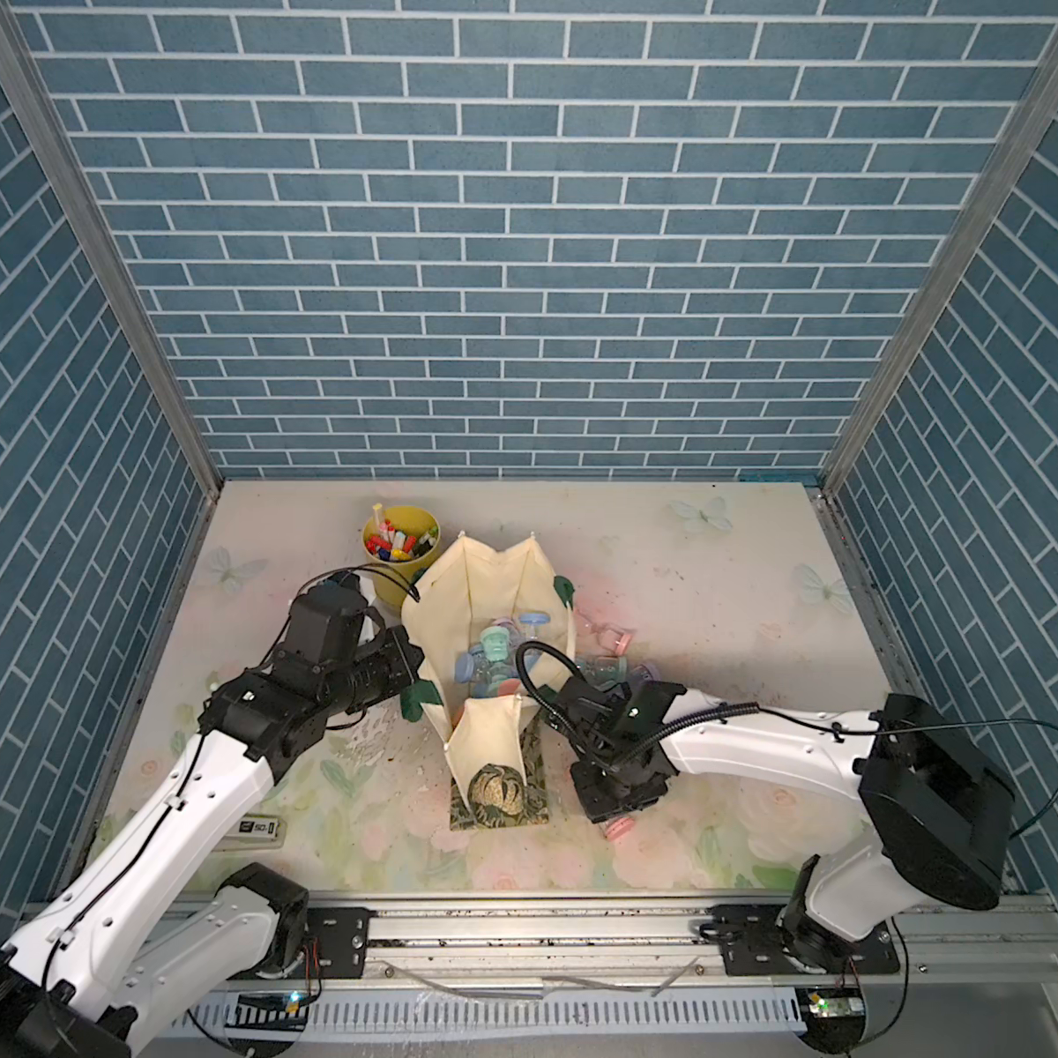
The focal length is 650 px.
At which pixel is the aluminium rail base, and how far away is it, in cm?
(353, 973), 73.0 cm
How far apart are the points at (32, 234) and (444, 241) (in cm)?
51.3
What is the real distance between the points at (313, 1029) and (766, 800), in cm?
60.9
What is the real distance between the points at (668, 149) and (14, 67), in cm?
77.0
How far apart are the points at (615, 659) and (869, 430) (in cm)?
64.4
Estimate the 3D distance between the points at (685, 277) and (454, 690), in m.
0.689
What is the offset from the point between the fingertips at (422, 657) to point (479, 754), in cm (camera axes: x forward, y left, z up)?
-0.8, -6.8, -11.4
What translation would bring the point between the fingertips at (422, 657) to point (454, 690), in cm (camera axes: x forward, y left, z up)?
14.1, -2.9, -7.3
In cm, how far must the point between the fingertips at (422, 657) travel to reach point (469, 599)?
20.6
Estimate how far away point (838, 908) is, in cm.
61.2
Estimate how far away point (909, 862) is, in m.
0.461
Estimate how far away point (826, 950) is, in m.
0.650
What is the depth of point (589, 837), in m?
0.833
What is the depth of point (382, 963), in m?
0.741
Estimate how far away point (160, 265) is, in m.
0.940
